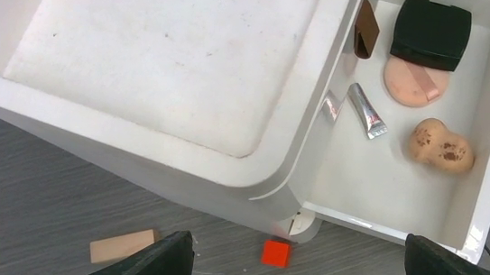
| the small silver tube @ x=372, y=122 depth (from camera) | 35.5 centimeters. |
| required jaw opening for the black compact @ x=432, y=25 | 6.5 centimeters. |
